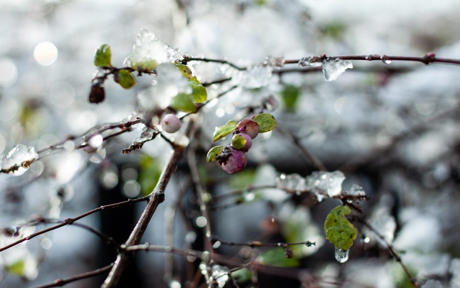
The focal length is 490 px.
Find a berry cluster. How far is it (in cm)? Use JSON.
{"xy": [238, 147], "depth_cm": 16.1}
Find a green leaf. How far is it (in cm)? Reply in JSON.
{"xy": [340, 228], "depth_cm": 18.7}
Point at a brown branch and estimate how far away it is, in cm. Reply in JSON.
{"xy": [144, 219], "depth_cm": 16.3}
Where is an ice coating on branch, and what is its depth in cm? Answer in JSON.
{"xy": [150, 52], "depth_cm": 16.2}
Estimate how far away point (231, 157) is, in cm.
16.0
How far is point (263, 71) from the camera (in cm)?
20.3
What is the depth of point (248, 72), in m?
0.204
